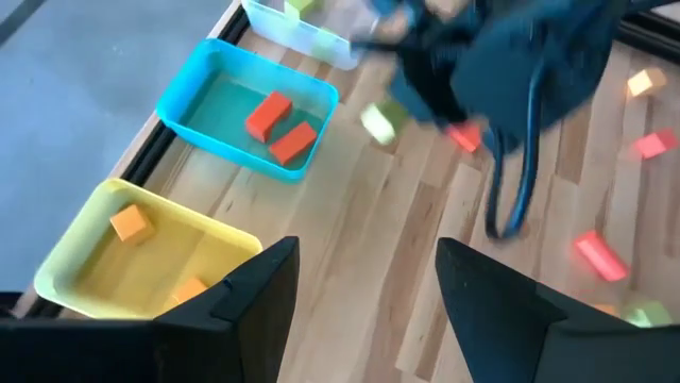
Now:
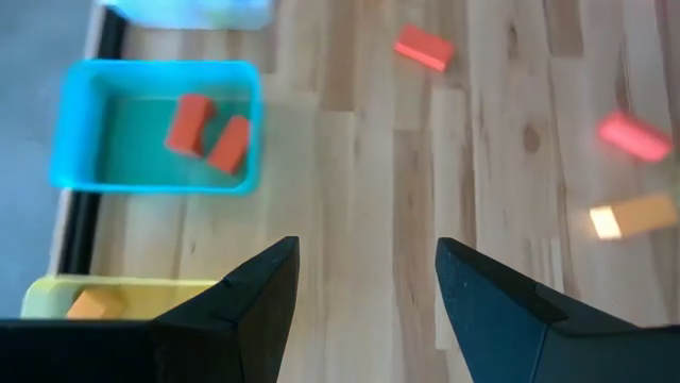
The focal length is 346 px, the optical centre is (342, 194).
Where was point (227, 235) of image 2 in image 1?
[260, 210]
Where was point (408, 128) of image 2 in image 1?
[432, 184]
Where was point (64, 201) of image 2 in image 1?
[144, 132]
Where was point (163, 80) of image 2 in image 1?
[263, 75]
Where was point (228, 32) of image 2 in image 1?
[322, 63]
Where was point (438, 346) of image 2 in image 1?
[397, 366]
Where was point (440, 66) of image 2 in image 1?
[471, 149]
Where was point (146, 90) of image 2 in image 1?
[244, 78]
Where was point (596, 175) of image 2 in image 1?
[565, 276]
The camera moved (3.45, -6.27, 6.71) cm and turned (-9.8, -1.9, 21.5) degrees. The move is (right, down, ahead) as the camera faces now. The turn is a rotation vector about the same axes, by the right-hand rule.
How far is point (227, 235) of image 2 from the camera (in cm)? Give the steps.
Same point in image 1: (260, 210)
Lens distortion: small
Corrected for the turn = (260, 210) rotated by (9.8, 1.9, -21.5) degrees = (272, 179)
Disparity in y = 179 - 235 = -56 px
Pixels from centre = 179 - 194 = -15 px
Depth = (focal length × move down - pixels from centre × move ahead) / disparity = (346 × (-6.27) - (-15) × 6.71) / (-56) = (-2169.42 - (-100.65)) / (-56) = -2068.77 / (-56) = 36.9 cm
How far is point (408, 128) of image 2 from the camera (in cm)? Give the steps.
Same point in image 1: (432, 184)
Lens distortion: small
Corrected for the turn = (432, 184) rotated by (9.8, 1.9, -21.5) degrees = (425, 89)
Disparity in y = 89 - 128 = -39 px
Pixels from centre = 89 - 194 = -105 px
Depth = (focal length × move down - pixels from centre × move ahead) / disparity = (346 × (-6.27) - (-105) × 6.71) / (-39) = (-2169.42 - (-704.55)) / (-39) = -1464.87 / (-39) = 37.6 cm
